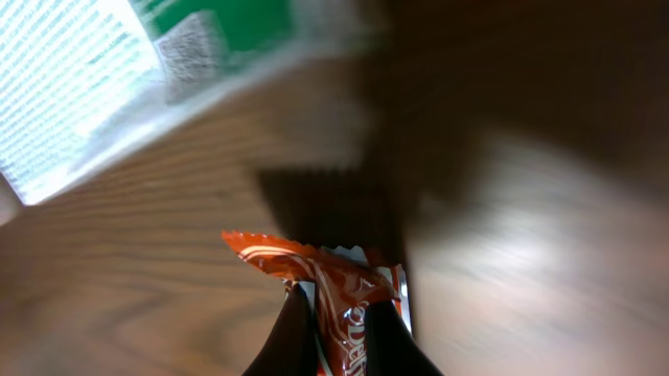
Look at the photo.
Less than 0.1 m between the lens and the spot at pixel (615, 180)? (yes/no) Yes.
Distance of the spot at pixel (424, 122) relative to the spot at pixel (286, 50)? 0.04 m.
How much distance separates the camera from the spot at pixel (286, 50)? 0.08 m.
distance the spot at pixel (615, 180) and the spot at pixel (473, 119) 0.03 m.
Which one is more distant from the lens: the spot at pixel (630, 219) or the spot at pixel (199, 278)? The spot at pixel (199, 278).
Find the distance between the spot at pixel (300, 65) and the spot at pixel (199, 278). 0.11 m.
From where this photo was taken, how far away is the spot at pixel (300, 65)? 0.08 m.
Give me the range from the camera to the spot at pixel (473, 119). 0.07 m.
